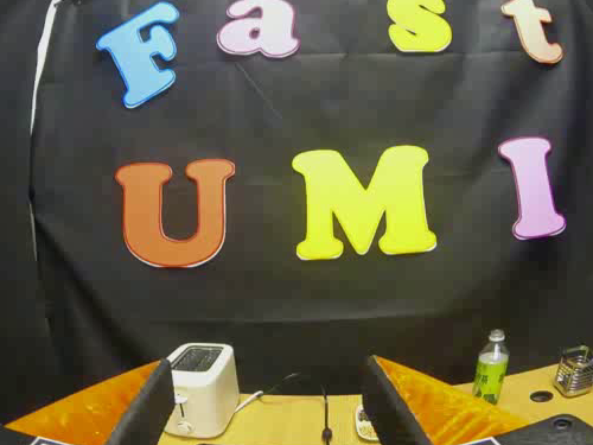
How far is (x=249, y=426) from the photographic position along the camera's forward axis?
63.3 centimetres

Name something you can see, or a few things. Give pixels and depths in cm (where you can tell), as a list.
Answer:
- metal mesh holder [573, 370]
- white toaster [202, 387]: 55.7 cm
- green bottle [491, 368]: 57.2 cm

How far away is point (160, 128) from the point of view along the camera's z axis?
2.962 ft

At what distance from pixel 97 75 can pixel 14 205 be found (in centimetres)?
47.7

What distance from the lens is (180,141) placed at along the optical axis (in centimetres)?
90.5

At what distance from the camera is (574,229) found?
81.5 cm

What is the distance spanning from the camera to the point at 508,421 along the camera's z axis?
8.5 centimetres

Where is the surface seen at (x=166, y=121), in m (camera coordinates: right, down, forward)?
(-0.334, -0.293, 0.904)

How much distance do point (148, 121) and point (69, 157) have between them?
25.4 cm

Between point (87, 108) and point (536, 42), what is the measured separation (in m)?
1.357

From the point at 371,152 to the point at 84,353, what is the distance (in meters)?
0.973

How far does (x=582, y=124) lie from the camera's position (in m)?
0.822

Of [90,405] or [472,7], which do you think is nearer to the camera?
[90,405]

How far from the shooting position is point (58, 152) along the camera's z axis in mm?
882

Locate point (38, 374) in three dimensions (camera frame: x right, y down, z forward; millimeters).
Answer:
(-665, 467, 749)

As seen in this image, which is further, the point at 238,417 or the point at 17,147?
the point at 17,147

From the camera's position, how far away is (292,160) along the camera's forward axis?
909mm

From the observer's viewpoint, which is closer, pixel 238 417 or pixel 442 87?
pixel 238 417
